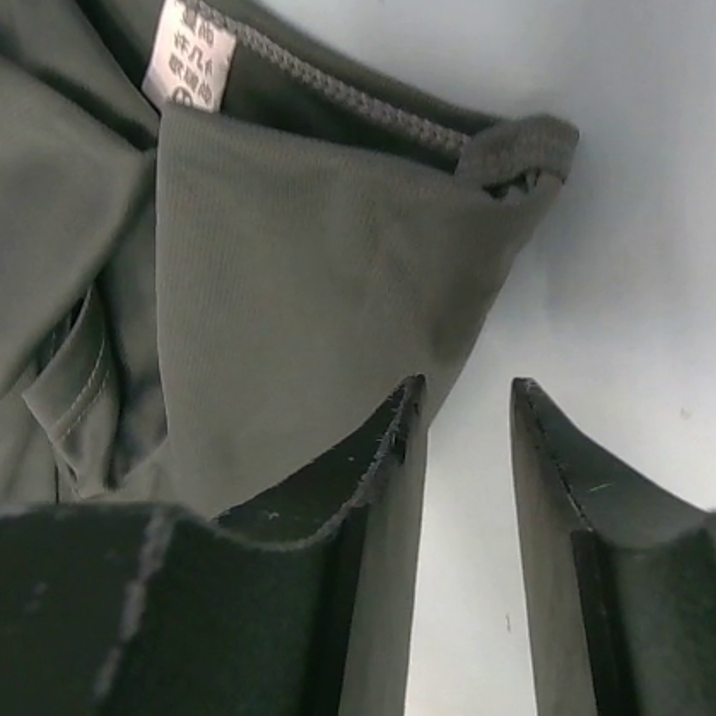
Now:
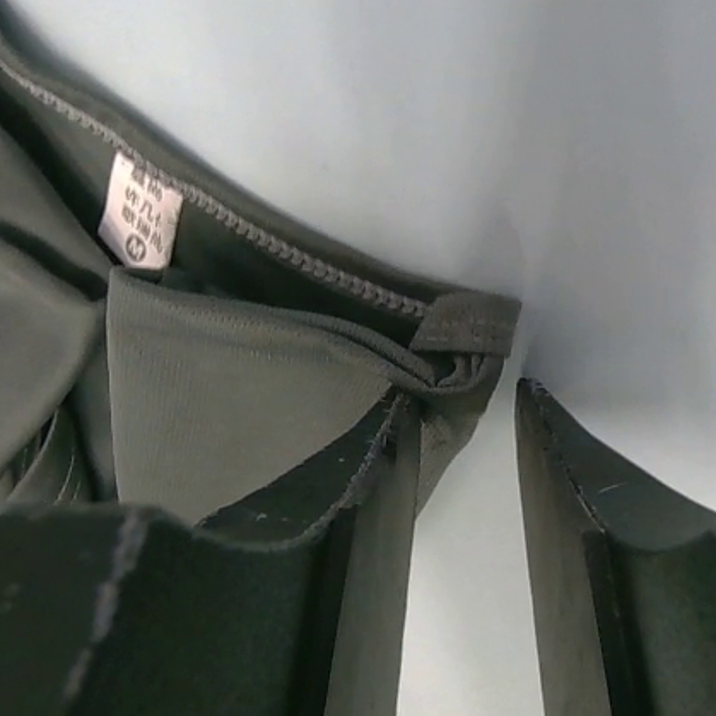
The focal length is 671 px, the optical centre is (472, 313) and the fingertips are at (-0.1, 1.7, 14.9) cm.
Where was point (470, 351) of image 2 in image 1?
[525, 169]
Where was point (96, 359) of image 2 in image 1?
[137, 223]
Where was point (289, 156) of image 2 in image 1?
out of view
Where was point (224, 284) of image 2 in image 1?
[274, 124]
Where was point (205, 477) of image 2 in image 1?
[249, 333]
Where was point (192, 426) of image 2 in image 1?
[238, 276]
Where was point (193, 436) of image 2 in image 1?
[239, 287]
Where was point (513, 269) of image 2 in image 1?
[567, 95]
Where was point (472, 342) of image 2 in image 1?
[527, 160]
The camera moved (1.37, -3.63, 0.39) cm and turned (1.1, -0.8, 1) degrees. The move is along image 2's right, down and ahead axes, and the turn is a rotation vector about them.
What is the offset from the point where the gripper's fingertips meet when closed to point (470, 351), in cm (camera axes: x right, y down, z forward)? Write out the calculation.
In image 1: (525, 169)
Lens distortion: small
With the camera's turn undone = (525, 169) rotated by (-1.1, 0.8, -1) degrees = (532, 181)
Shift in y = 181 - 351 = -170 px
Pixels from centre = 181 - 313 = -132 px
Depth = (focal length · move down - pixels from centre · move ahead) / shift = (671 · (-3.63) - (-132) · 0.39) / (-170) = (-2435.73 - (-51.48)) / (-170) = -2384.25 / (-170) = 14.0 cm
Right of the camera = (x - centre x) · depth / focal length = (470 - 472) · 14.0 / 671 = 0.0 cm
Down from the camera = (y - centre y) · depth / focal length = (351 - 313) · 14.0 / 671 = 0.8 cm
From the fingertips = (right, down, depth) - fingertips = (0.0, 0.8, 14.0) - (-0.1, 1.7, 14.9) = (0.1, -0.9, -0.9) cm
Would closing now pinch that exact spot? maybe
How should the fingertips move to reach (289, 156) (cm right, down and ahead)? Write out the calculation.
In image 1: out of view, so can't triangulate
Depth by eye ≈ 15.4 cm
Right of the camera = (x - centre x) · depth / focal length = (289 - 472) · 15.4 / 671 = -4.2 cm
Down from the camera = (y - centre y) · depth / focal length = (156 - 313) · 15.4 / 671 = -3.6 cm
From the fingertips = (right, down, depth) - fingertips = (-4.2, -3.6, 15.4) - (-0.1, 1.7, 14.9) = (-4.1, -5.3, 0.5) cm
Would closing now pinch that exact spot? no
